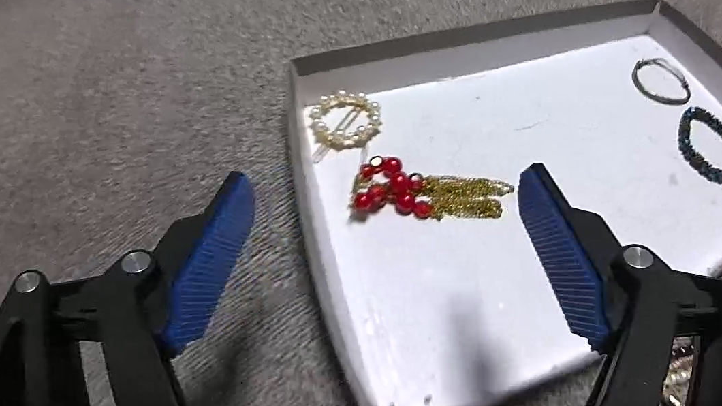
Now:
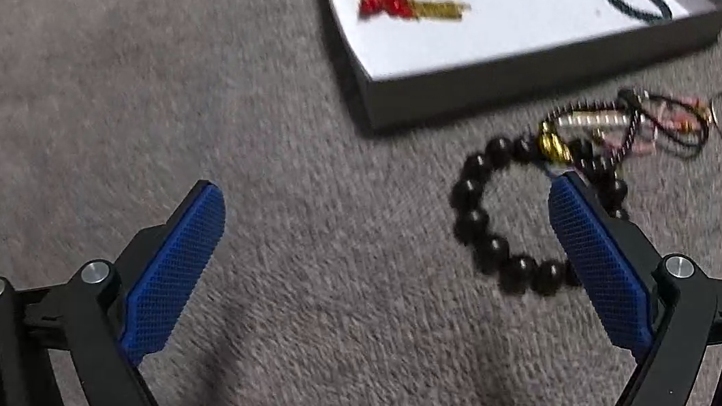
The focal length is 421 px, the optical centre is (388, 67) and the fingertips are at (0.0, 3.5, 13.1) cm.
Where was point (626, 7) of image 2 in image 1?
[705, 164]
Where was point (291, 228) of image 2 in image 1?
out of view
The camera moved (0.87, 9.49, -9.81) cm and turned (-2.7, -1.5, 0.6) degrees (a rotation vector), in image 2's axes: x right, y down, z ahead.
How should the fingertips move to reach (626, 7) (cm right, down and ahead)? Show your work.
Same point in image 1: (705, 164)
Lens distortion: too large to triangulate
Estimated depth ~ 29.3 cm
Right of the camera ~ 18.9 cm
Down from the camera ~ -4.7 cm
Offset = (right, down, depth) - fingertips = (18.9, -4.7, 29.3) - (0.0, 3.5, 13.1) = (18.9, -8.2, 16.2) cm
Between the fingers? no
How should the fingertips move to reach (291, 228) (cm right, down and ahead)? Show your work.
Same point in image 1: out of view, so can't triangulate
Estimated depth ~ 16.6 cm
Right of the camera ~ -4.1 cm
Down from the camera ~ 6.9 cm
Offset = (right, down, depth) - fingertips = (-4.1, 6.9, 16.6) - (0.0, 3.5, 13.1) = (-4.1, 3.4, 3.5) cm
Between the fingers? no
